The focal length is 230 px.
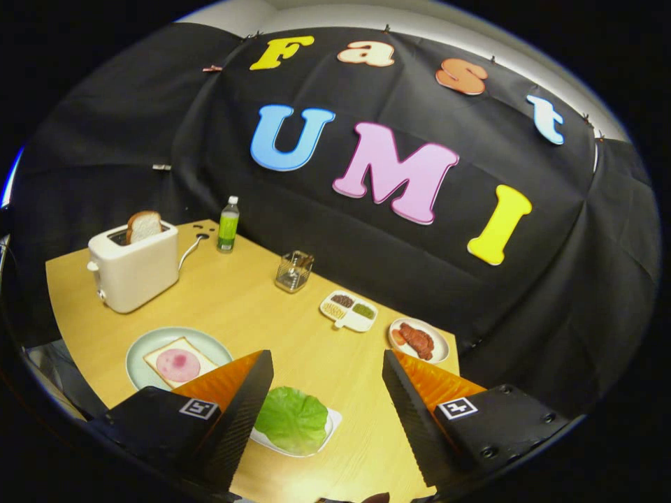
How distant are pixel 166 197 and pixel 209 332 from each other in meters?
1.038

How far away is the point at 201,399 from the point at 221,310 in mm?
460

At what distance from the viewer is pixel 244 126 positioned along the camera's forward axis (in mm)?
794

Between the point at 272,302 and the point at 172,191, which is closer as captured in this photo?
the point at 272,302

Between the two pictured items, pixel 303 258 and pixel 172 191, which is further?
pixel 172 191

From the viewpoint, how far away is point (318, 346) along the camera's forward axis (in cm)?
45.8

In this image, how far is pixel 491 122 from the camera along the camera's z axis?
0.503 m

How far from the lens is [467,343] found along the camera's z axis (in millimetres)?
736

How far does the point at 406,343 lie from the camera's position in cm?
51.4

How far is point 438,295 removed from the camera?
0.731m

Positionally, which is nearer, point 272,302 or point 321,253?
point 272,302

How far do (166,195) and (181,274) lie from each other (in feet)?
2.598

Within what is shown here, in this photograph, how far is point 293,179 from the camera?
792 millimetres

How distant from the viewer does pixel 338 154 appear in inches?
27.98

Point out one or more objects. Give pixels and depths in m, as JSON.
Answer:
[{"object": "bread slice", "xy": [161, 356], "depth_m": 0.251}, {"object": "small white tray", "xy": [330, 423], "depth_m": 0.269}, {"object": "wooden tabletop", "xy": [243, 308], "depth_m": 0.505}]

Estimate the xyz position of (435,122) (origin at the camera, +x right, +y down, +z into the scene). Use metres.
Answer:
(0.321, -0.478, 0.573)

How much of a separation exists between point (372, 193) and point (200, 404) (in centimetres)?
73.4

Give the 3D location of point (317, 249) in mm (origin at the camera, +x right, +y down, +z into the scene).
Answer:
(-65, -8, 837)
